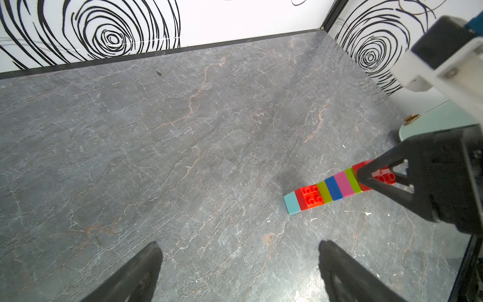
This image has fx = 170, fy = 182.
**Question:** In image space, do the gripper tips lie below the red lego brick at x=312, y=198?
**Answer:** Yes.

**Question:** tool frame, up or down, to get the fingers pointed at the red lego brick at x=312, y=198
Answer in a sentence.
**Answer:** You'd move down.

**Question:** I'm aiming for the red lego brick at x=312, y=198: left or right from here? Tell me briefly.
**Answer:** Should be right.

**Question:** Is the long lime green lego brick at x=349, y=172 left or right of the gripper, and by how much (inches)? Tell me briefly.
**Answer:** Around 5.7 inches to the right.

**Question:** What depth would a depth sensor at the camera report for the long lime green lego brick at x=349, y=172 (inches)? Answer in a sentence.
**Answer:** It's 8.8 inches away.

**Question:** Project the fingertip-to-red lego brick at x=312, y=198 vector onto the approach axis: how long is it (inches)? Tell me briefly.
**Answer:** The red lego brick at x=312, y=198: 5.7 inches.

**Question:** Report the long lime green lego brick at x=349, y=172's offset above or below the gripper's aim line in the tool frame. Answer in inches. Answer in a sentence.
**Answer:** It's 1.4 inches down in the gripper's frame.

